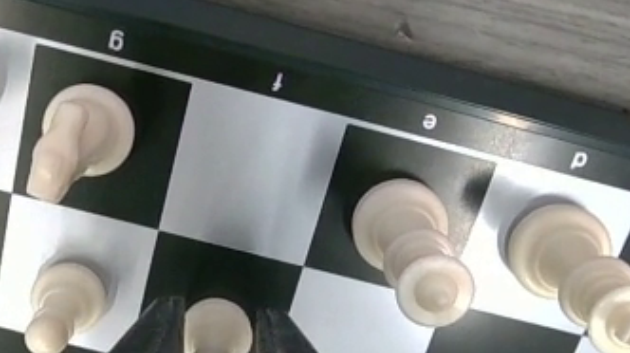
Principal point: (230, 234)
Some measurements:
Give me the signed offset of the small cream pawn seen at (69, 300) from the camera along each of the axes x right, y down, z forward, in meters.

[-0.033, 0.014, 0.152]

